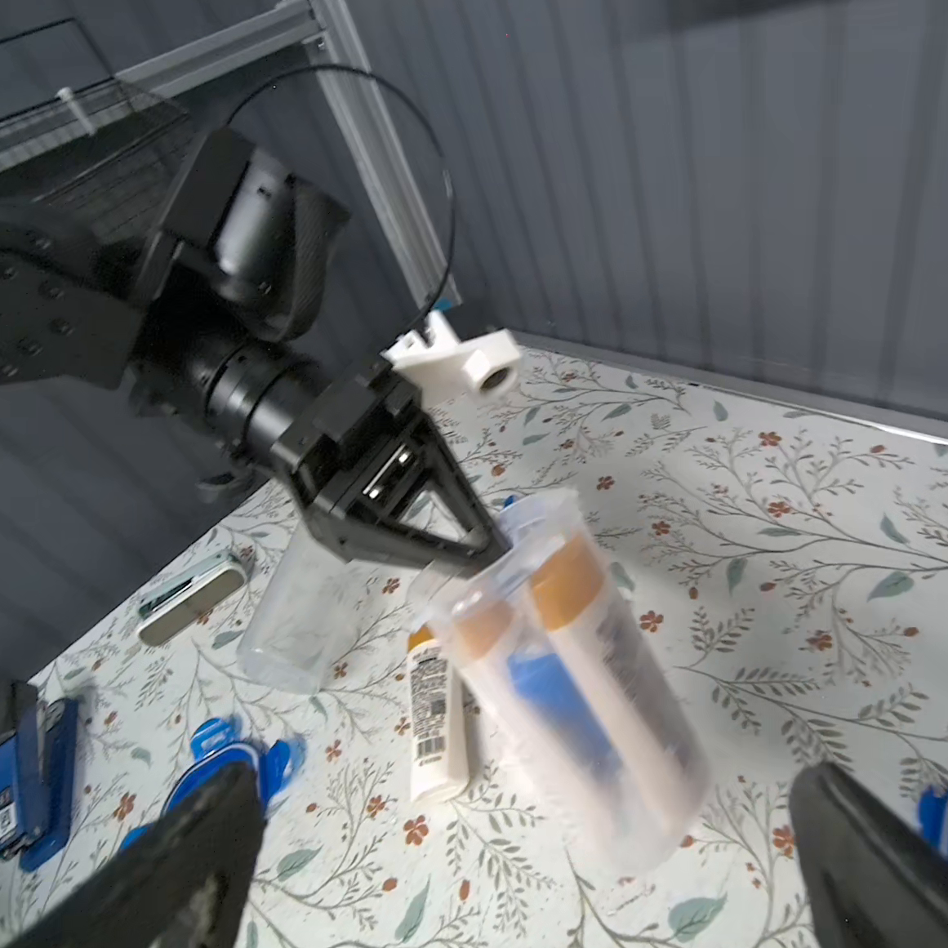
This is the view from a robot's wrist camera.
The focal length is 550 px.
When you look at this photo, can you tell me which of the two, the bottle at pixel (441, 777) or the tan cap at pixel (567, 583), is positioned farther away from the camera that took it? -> The bottle
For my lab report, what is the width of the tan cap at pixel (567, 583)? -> Around 0.030 m
